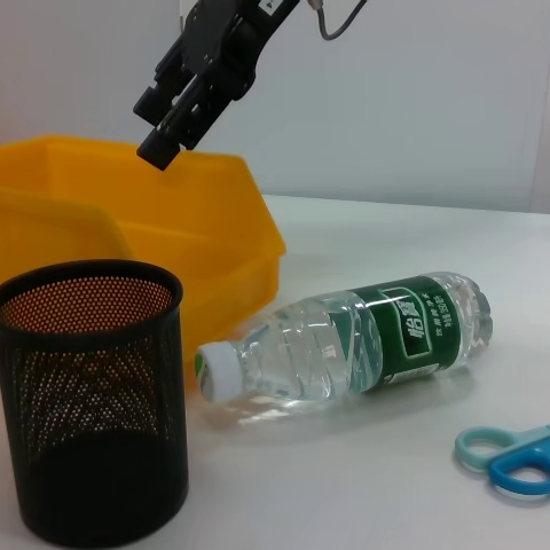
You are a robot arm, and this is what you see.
Input: What horizontal direction, left or right, takes the pen holder seen at (88, 337) to the scissors seen at (541, 447) in this picture?
Output: right
Input: From the scissors seen at (541, 447) to the bottle seen at (335, 344): what is the 3D move in camera-relative left/right, up/down and forward/back? Give it in m. Positive means right and up and forward.
Output: (-0.097, +0.047, +0.039)
Input: If the bottle seen at (335, 344) marks the destination, how far should the yellow bin seen at (7, 211) travel left/right, up/down and forward/back as the camera sees it? Give it in m. Positive means right and up and forward.
Output: (+0.191, -0.077, -0.025)
Input: Looking at the gripper camera image, is the bottle seen at (335, 344) narrower than 0.02 m?
Output: no
Input: To reach where the pen holder seen at (88, 337) sits, must the bottle seen at (335, 344) move closer to the camera or farther from the camera?
Output: closer
Input: which way does the scissors seen at (541, 447) move in the image to get to the pen holder seen at (88, 337), up or down?
Output: up
